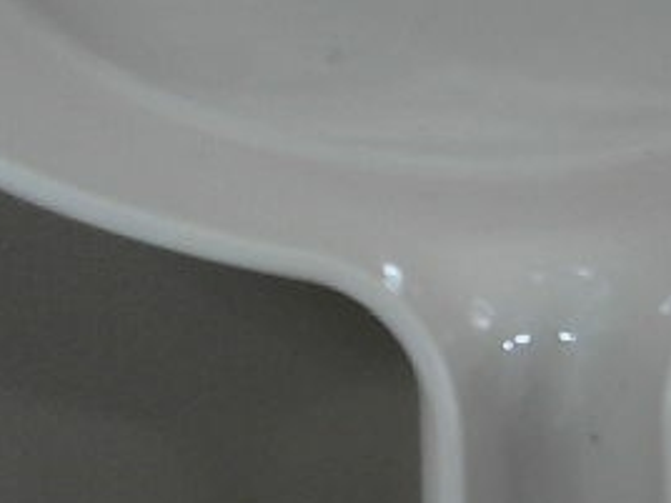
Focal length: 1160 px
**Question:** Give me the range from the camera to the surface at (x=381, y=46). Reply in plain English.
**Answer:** The distance from the camera to the surface at (x=381, y=46) comes out to 17.3 cm.

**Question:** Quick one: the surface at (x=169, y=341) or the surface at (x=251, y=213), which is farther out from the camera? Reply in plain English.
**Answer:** Of the surface at (x=251, y=213) and the surface at (x=169, y=341), the more distant from the viewpoint is the surface at (x=169, y=341).

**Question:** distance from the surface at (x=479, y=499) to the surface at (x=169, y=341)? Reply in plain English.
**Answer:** The surface at (x=479, y=499) and the surface at (x=169, y=341) sit about 6.5 cm from each other.

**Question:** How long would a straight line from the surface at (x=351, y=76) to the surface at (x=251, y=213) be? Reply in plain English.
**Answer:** distance from the surface at (x=351, y=76) to the surface at (x=251, y=213) is roughly 4.3 cm

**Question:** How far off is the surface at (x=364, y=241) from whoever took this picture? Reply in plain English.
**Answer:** The range from the camera to the surface at (x=364, y=241) is 13.8 cm.

